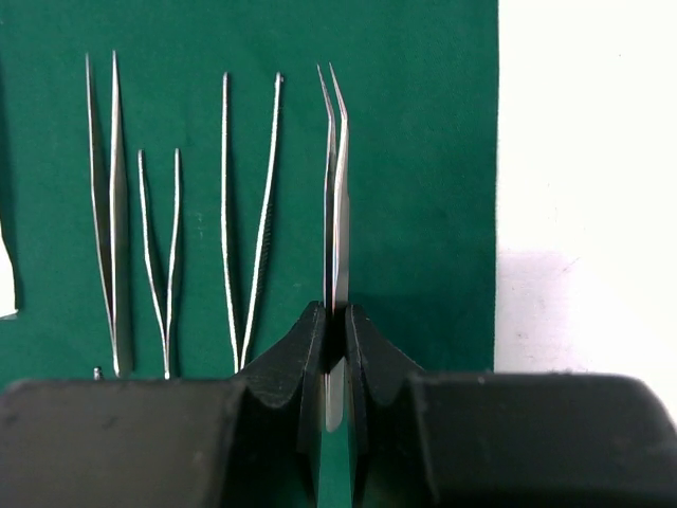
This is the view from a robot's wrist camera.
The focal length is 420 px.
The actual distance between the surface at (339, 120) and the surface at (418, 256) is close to 5.8 cm.
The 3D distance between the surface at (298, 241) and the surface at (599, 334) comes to 11.3 cm.
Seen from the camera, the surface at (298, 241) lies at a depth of 16.1 cm.
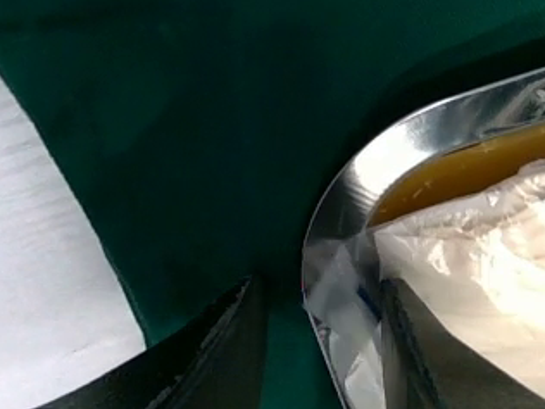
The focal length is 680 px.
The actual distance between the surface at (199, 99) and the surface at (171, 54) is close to 0.9 cm.
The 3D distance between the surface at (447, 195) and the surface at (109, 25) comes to 7.4 cm.
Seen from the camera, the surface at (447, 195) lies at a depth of 14.2 cm.
